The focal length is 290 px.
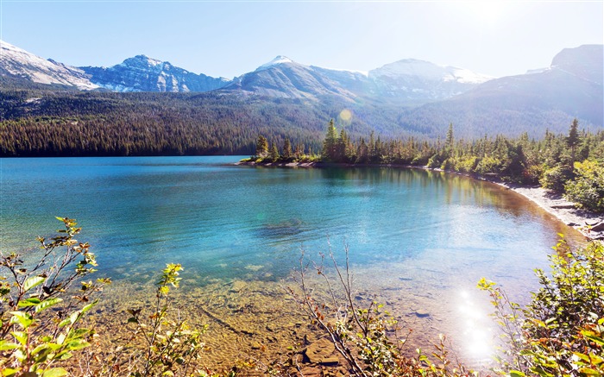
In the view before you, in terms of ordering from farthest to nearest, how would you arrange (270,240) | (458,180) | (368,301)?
(458,180) > (270,240) > (368,301)

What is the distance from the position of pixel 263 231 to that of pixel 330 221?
8.17 m

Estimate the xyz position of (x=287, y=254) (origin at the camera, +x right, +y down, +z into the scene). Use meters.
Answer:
(-1.04, 4.83, 21.09)

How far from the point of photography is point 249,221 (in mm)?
31406

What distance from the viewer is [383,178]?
253ft

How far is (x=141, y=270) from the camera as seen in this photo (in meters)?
18.2

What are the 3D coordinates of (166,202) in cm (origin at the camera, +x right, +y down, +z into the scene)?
(-1954, 199, 4172)

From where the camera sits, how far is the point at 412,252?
21969mm

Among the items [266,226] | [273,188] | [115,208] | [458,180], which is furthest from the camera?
[458,180]

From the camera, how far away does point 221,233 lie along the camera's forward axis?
26766 millimetres

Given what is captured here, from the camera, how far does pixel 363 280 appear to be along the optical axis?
16.7m

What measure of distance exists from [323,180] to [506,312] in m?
59.3

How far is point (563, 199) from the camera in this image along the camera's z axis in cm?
4138

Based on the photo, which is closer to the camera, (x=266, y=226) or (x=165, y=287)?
(x=165, y=287)

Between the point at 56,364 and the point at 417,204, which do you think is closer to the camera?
the point at 56,364

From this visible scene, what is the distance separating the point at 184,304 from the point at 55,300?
42.4ft

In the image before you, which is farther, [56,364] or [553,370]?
[56,364]

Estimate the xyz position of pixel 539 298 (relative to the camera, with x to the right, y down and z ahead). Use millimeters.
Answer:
(5855, 2720, 7145)

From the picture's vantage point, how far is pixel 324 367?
994 cm

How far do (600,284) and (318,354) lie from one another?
27.3 feet

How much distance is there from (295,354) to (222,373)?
254 cm

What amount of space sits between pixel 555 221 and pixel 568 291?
3295cm

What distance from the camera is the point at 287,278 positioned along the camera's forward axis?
17156 mm
